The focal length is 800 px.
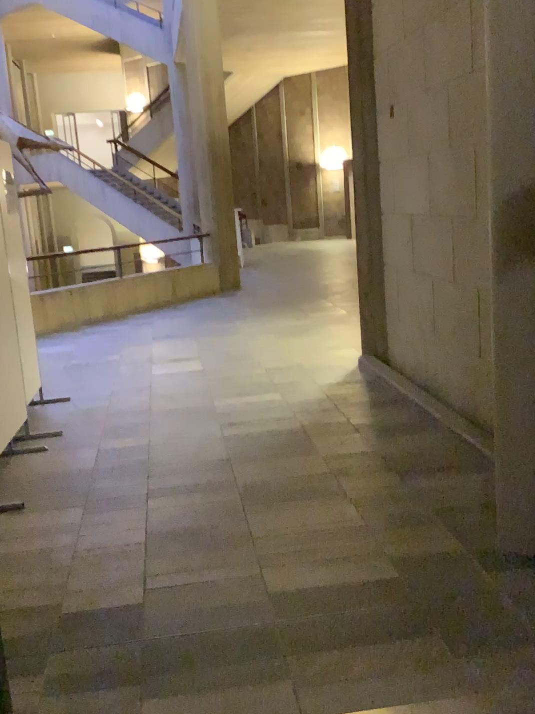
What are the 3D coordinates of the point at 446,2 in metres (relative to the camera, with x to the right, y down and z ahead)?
(1.04, -2.06, 4.59)

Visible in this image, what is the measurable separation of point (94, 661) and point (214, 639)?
1.27 feet

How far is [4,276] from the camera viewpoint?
448 centimetres

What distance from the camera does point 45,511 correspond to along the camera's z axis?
12.7ft

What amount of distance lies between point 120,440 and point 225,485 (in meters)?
1.10

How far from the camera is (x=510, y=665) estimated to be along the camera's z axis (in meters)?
2.42

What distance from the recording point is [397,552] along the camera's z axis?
3.18 metres

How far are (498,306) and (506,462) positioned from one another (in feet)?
2.03

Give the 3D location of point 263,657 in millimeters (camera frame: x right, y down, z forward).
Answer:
(-15, 940, 2541)

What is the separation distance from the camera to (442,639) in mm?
2579

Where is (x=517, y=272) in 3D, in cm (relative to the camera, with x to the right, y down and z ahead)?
(91, -31, 291)

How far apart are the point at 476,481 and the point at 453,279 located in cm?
137

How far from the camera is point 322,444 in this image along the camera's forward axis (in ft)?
15.0

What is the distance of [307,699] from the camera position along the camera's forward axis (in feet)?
7.63

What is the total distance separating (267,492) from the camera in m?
3.92

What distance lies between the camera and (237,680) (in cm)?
243
